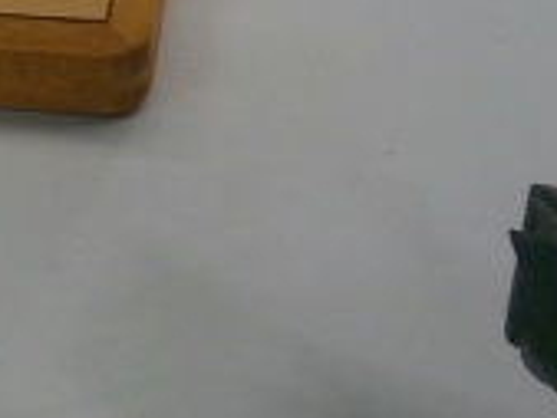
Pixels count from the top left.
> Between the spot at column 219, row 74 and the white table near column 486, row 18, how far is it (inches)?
2.7 inches.
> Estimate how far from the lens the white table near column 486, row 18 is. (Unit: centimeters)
18.4 centimeters.
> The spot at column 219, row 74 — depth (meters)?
0.164 meters.
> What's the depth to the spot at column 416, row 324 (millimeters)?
139 millimeters.
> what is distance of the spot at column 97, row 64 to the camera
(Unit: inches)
5.5 inches.
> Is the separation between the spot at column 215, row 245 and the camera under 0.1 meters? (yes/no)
No.
